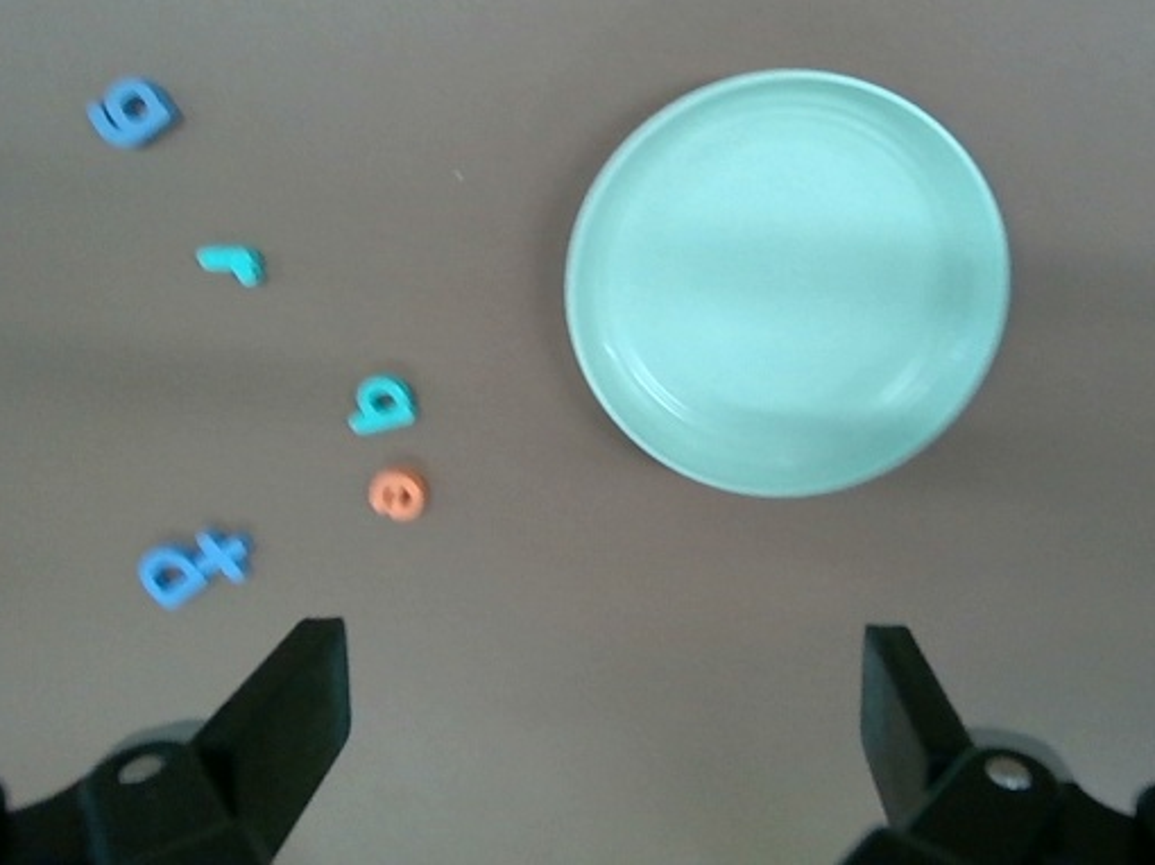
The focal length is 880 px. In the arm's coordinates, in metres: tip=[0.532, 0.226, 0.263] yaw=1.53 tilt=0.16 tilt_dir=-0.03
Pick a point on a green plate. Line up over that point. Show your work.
Green plate: at (784, 284)
Spot straight below the gripper: (641, 301)
Error right in the picture ≈ 0.068 m
Error up in the picture ≈ 0.008 m
Picture right, in the arm's axes = (cos(yaw), sin(yaw)) = (cos(1.53), sin(1.53)) = (0.041, 0.999)
Picture up, in the arm's axes = (-sin(yaw), cos(yaw)) = (-0.999, 0.041)
Move = error right × picture right + error up × picture up = 0.068 × (0.041, 0.999) + 0.008 × (-0.999, 0.041) = (-0.005, 0.068) m
Goal = tip + move = (0.532, 0.226) + (-0.005, 0.068) = (0.527, 0.294) m
Length of the move = √((-0.005)² + 0.068²) = 0.068 m
Lined up before the move (within 0.02 m)? 0.068 ≥ 0.02, so no
